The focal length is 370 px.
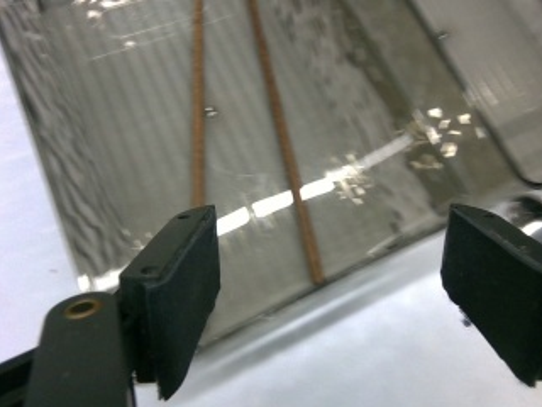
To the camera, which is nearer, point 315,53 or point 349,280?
point 349,280

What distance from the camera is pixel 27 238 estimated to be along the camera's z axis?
0.22 m

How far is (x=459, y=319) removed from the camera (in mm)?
211

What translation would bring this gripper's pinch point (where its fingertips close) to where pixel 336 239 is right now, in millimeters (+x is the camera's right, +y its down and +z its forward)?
(20, 14, 109)

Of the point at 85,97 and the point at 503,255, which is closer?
the point at 503,255

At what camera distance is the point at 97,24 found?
0.853ft

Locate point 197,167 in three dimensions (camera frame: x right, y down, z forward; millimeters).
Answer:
(-44, -22, 229)

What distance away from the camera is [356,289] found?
21.5 cm

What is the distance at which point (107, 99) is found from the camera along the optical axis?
244 millimetres

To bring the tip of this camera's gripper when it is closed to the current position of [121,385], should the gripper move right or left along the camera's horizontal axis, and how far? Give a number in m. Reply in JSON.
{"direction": "left", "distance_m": 0.040}

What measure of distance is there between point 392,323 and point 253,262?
8.9 cm

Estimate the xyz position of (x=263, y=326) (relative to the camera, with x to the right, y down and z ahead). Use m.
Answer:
(-0.004, 0.069, 0.207)

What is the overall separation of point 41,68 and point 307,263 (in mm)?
177

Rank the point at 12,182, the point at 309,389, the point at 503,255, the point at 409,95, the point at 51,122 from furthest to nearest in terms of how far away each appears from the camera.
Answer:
the point at 409,95, the point at 12,182, the point at 309,389, the point at 51,122, the point at 503,255

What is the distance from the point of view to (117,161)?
0.23 m

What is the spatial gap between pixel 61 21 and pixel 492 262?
296 mm

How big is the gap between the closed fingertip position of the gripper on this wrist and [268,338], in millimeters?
116

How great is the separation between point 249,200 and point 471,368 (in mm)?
164

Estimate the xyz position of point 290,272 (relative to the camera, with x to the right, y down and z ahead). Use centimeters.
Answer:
(1.2, 4.0, 21.5)

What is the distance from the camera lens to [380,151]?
0.786 ft

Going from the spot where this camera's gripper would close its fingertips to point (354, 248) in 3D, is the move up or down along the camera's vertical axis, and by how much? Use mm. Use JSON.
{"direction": "down", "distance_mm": 20}

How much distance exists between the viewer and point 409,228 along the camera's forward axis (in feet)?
0.74

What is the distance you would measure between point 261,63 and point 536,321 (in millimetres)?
231

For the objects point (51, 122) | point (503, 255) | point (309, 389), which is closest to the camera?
point (503, 255)

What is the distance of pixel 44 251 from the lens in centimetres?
21.6

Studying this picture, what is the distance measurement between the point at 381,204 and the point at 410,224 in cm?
2.2

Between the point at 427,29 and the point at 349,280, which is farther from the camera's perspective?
the point at 427,29
